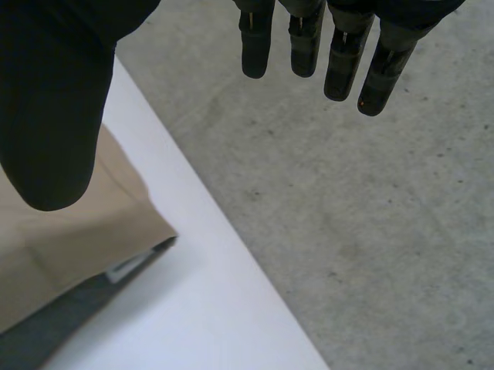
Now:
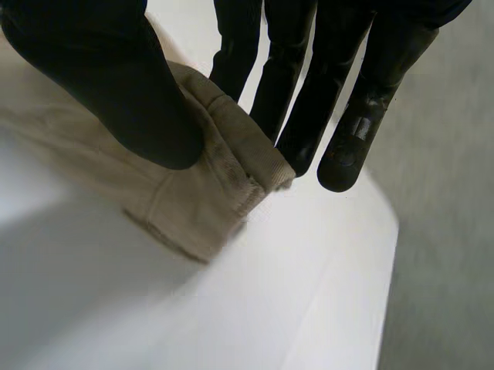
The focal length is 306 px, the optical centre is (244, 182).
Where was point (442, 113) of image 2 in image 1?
[393, 288]
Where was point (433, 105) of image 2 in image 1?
[382, 278]
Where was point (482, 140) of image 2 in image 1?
[438, 320]
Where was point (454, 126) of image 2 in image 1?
[407, 302]
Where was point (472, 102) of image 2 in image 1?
[421, 278]
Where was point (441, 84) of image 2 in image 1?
[387, 256]
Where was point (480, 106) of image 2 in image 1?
[430, 283]
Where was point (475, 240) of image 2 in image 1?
out of view
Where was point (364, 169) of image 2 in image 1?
[314, 348]
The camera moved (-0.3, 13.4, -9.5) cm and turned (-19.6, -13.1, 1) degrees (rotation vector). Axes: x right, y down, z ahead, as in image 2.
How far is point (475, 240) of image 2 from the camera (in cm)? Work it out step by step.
Match in image 1: out of view, so can't triangulate
Depth ≈ 62.2 cm
